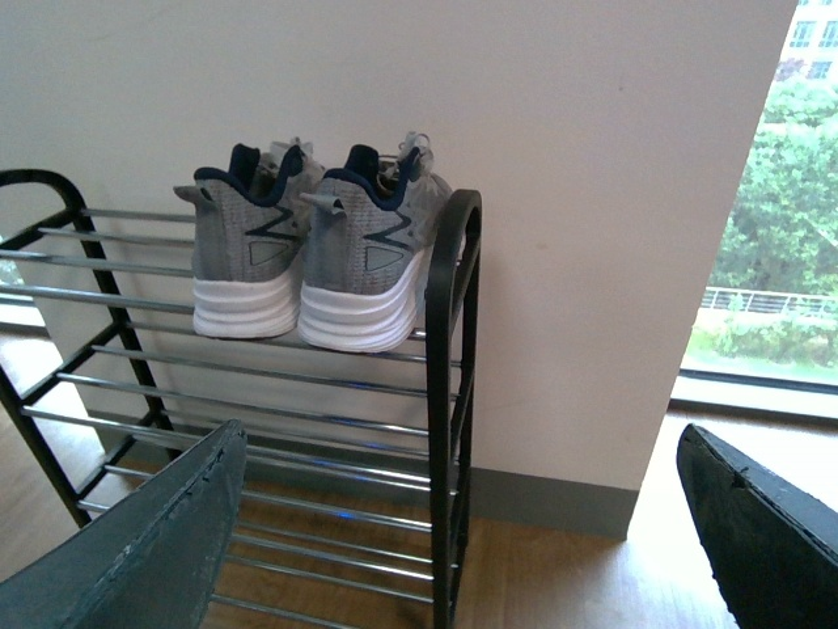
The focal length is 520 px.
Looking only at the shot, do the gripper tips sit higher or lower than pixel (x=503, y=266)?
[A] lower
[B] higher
A
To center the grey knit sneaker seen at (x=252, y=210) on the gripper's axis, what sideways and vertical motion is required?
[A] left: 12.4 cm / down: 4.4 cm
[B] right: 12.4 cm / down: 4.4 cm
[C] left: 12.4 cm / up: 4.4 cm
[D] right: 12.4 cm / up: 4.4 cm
A
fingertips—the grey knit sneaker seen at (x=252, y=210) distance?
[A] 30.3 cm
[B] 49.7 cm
A
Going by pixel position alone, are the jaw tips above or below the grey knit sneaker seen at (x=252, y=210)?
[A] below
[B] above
A
